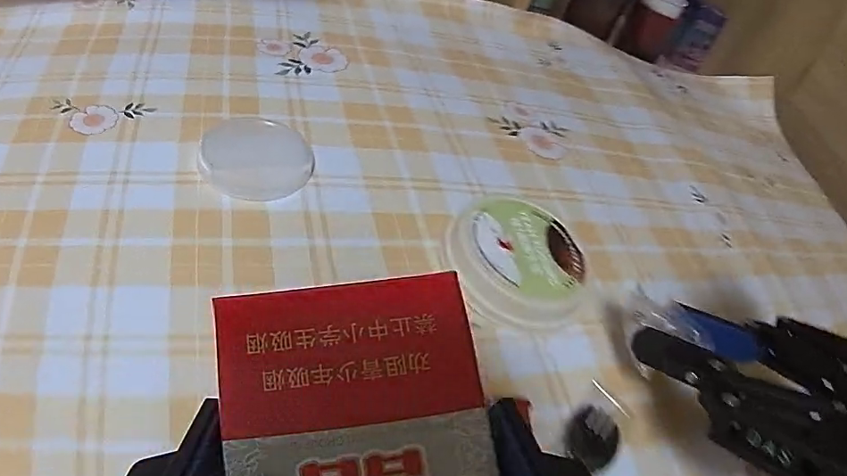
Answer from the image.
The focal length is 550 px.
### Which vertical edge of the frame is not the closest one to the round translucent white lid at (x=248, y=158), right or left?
right

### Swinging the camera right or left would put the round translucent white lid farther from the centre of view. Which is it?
right

